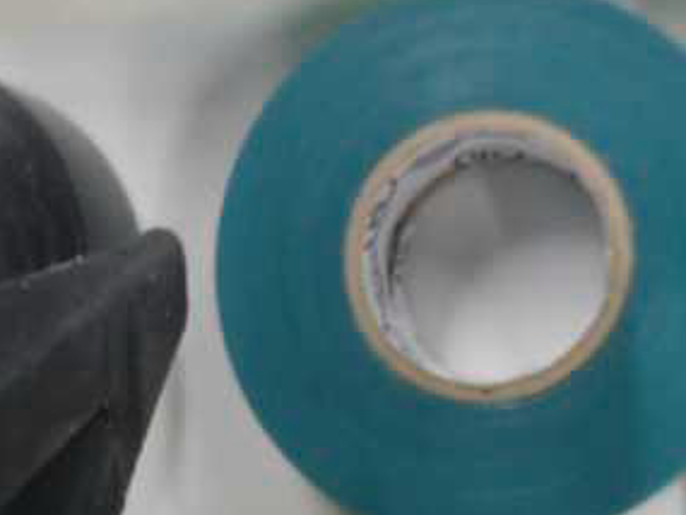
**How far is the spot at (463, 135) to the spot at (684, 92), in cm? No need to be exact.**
The distance is about 3 cm.

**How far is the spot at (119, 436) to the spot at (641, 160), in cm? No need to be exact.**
The distance is about 7 cm.

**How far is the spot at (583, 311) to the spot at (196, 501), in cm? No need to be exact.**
The distance is about 6 cm.

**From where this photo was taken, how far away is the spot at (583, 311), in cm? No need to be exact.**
Around 20 cm.

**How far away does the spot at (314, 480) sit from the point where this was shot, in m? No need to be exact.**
Approximately 0.19 m.

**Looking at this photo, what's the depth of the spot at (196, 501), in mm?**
Roughly 214 mm.

